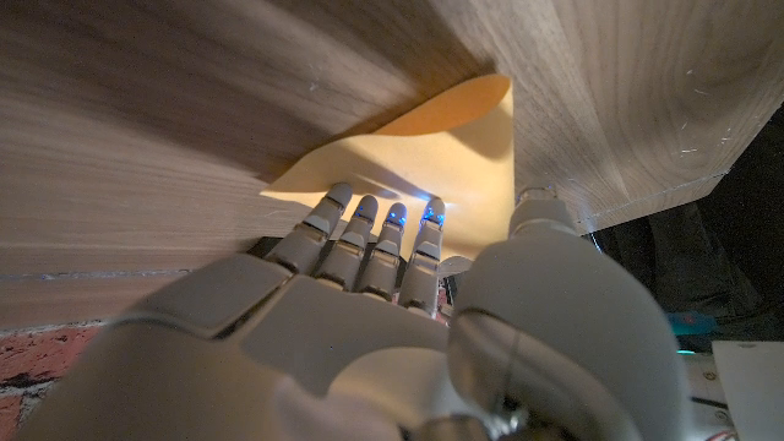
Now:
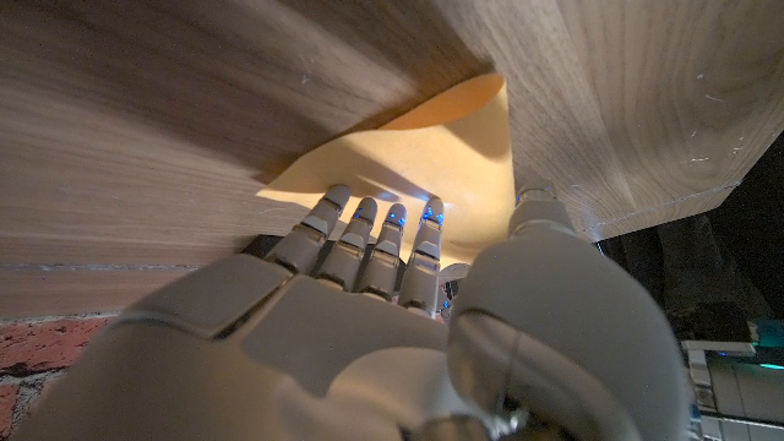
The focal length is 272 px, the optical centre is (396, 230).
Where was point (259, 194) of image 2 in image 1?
[261, 193]
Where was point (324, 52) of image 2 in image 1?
[331, 59]
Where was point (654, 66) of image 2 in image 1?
[646, 64]
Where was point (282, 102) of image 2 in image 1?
[289, 108]
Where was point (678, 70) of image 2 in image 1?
[668, 67]
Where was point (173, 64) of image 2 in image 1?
[185, 75]
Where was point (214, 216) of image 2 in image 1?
[219, 220]
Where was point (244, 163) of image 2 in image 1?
[250, 168]
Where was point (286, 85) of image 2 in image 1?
[294, 92]
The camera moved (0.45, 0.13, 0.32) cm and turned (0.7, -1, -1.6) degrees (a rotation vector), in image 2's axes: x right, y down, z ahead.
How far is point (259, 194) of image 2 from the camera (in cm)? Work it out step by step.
Same point in image 1: (261, 193)
Lens distortion: small
Without the rotation = (261, 193) rotated by (-0.7, 1, 1.6) degrees = (268, 193)
Shift in x = 268 - 259 = 9 px, too small to triangulate
Estimated depth ≈ 13.7 cm
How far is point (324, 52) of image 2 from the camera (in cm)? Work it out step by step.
Same point in image 1: (331, 59)
Lens distortion: small, but non-square pixels can throw off triangulation
Estimated depth ≈ 7.9 cm
